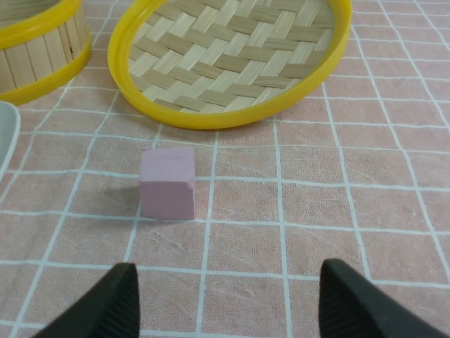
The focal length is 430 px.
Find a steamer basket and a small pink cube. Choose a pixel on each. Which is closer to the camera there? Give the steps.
Steamer basket: at (230, 59), depth: about 41.1 cm
Small pink cube: at (168, 162), depth: about 27.8 cm
Comparison: 27.8 < 41.1
Closer: small pink cube
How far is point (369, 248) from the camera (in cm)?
27.1
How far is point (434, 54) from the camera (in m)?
0.458
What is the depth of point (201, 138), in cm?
35.5
